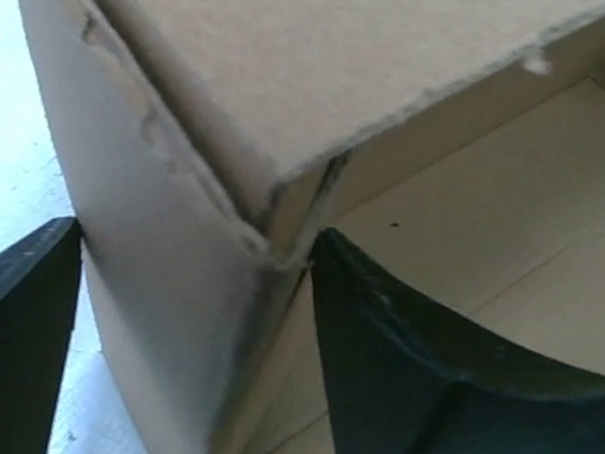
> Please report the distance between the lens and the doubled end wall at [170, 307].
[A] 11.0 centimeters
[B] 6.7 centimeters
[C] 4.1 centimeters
A
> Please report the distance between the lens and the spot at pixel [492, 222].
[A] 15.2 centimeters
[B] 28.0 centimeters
B
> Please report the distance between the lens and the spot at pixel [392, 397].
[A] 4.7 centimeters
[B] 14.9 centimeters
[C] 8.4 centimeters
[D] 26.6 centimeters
C
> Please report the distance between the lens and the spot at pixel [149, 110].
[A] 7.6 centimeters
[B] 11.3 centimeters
A
